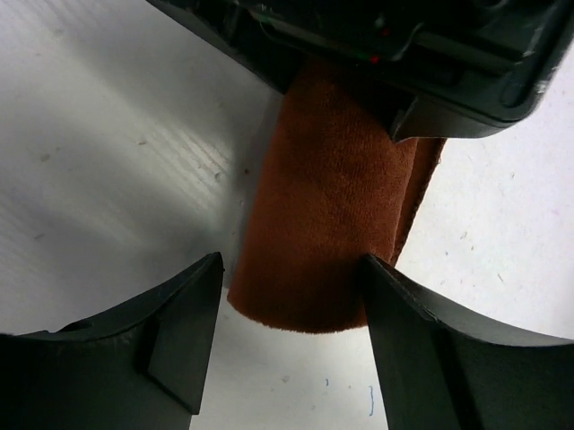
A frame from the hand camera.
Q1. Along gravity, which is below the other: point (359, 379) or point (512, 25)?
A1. Point (359, 379).

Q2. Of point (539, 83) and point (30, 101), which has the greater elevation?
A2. Point (539, 83).

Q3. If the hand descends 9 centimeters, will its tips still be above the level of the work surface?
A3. No.

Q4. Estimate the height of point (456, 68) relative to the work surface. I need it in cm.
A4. 12.2 centimeters.

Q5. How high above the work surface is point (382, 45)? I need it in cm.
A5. 11.8 centimeters.

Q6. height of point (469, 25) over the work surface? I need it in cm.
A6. 12.9 centimeters.

